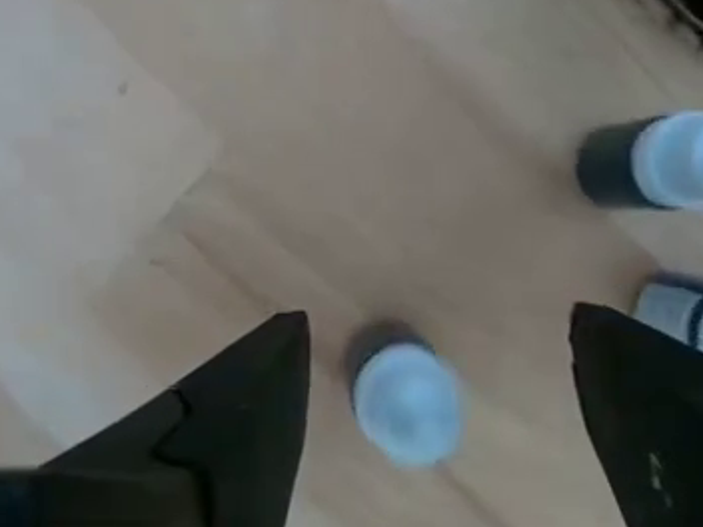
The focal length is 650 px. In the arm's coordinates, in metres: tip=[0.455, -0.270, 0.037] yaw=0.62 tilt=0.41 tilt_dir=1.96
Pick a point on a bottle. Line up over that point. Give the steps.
Bottle: at (406, 400)
Spot straight below the gripper: (408, 305)
Gap right in the picture ≈ -0.006 m
Gap up in the picture ≈ -0.012 m
Picture right, in the arm's axes = (cos(yaw), sin(yaw)) = (cos(0.62), sin(0.62)) = (0.814, 0.581)
Picture up, in the arm's axes = (-sin(yaw), cos(yaw)) = (-0.581, 0.814)
Move = gap right * picture right + gap up * picture up = -0.006 * (0.814, 0.581) + (-0.012) * (-0.581, 0.814) = (0.002, -0.013) m
Goal = tip + move = (0.455, -0.270) + (0.002, -0.013) = (0.457, -0.283) m
Distance to move = sqrt(0.002^2 + (-0.013)^2) = 0.013 m
Lined up already (within 0.02 m)? 0.013 < 0.02, so yes
